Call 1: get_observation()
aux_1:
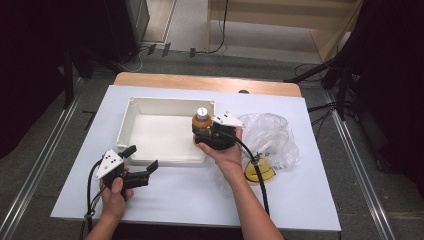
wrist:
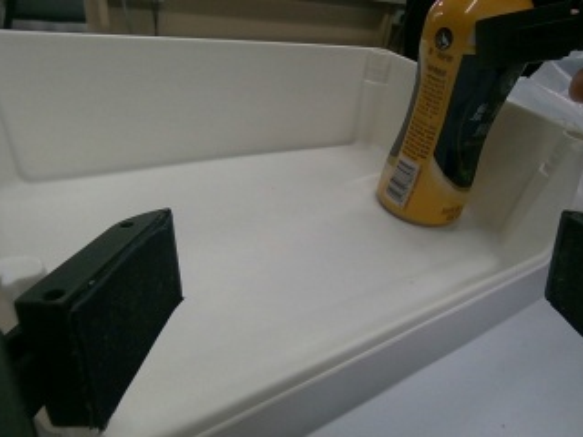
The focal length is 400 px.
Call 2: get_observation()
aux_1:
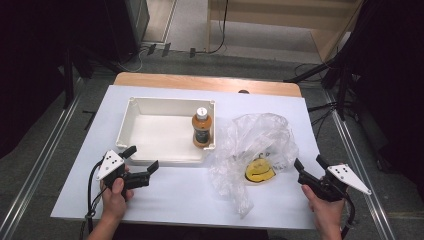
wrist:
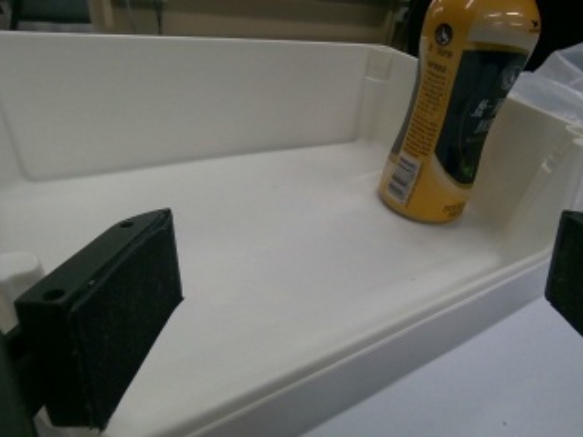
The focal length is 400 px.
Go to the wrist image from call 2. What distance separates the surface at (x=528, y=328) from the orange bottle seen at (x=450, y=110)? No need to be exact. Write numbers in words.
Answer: One hundred twenty-five millimetres.
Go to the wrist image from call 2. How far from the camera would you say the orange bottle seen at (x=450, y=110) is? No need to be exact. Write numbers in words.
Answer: Two hundred nineteen millimetres.
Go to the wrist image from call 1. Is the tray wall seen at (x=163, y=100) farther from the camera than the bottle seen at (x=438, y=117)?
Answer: Yes.
